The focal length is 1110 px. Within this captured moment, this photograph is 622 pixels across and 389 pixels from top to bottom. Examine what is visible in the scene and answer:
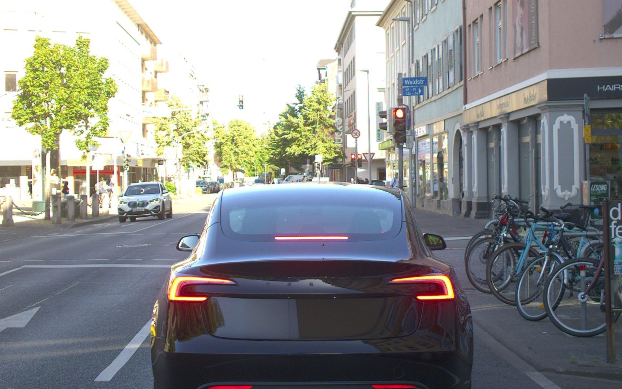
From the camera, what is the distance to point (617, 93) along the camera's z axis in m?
26.7

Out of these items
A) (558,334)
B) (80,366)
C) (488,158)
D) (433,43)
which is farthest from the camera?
(433,43)

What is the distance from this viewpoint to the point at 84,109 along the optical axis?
44.1 meters

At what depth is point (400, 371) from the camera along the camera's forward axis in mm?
5703

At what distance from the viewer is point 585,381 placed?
830 cm

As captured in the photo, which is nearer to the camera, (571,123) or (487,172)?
(571,123)

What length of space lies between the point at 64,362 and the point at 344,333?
4097mm

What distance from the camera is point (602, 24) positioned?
1059 inches

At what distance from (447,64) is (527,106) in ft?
52.5

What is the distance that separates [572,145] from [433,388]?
2222 centimetres

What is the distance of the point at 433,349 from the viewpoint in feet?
18.6

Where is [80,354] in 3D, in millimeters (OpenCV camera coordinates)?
(-1960, 1400, 9543)

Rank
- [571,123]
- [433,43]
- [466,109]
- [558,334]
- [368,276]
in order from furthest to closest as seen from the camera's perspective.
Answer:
[433,43] → [466,109] → [571,123] → [558,334] → [368,276]

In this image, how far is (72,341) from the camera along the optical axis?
409 inches

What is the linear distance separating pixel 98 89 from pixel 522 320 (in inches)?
1677

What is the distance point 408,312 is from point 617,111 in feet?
74.1

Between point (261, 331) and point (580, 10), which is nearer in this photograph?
point (261, 331)

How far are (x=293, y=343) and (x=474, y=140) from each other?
3415cm

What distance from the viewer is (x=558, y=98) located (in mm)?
27169

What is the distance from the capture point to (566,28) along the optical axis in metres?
27.2

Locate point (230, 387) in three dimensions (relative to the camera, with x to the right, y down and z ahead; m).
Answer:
(-0.41, 1.01, 5.75)

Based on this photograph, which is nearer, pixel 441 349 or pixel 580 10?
pixel 441 349

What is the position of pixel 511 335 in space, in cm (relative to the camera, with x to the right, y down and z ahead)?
(191, 135, 1048)
